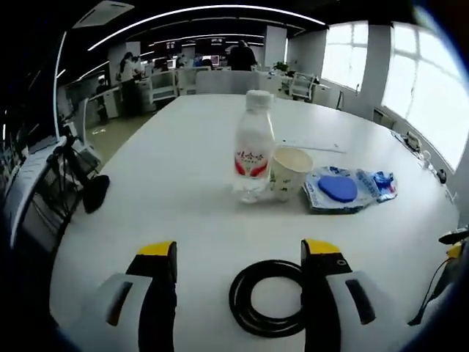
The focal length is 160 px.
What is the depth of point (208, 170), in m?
0.318
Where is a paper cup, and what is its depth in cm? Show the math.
Pixel: (292, 163)
Edge pixels: (284, 201), (295, 149)
Apparent span = √((295 - 284)² + (201 - 149)²) = 53 px
True span ≈ 9.0 cm
Distance from the camera = focal length · true span / apparent span = 160 · 9.0 / 53 = 27.2 cm
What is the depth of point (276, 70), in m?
2.839
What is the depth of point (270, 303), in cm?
13.6
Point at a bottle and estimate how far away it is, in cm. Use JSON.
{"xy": [254, 142], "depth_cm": 18.2}
